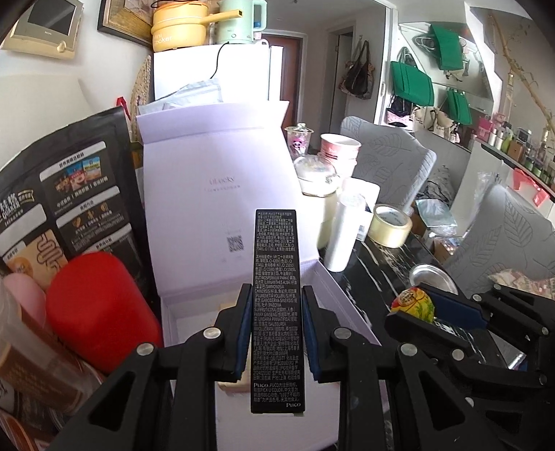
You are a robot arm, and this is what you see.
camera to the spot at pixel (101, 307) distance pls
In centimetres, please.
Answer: 12.4 cm
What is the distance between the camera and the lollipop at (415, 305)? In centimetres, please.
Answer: 10.1 cm
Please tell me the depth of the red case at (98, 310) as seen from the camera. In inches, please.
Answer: 4.8 in
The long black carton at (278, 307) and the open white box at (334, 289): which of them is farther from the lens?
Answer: the open white box
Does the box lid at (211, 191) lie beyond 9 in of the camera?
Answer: yes
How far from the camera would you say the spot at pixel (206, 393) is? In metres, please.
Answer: 0.048 m
